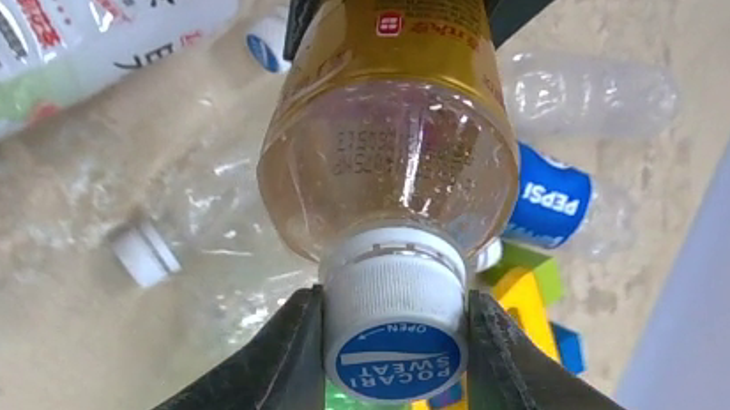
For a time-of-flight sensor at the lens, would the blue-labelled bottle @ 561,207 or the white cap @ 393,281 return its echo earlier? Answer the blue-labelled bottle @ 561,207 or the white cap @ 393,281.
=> the white cap
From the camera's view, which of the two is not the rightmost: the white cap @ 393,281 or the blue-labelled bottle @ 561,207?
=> the white cap
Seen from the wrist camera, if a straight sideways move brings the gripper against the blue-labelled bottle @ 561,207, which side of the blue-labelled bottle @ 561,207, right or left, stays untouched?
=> right
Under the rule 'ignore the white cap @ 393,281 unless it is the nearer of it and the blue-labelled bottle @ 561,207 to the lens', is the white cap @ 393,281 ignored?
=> no
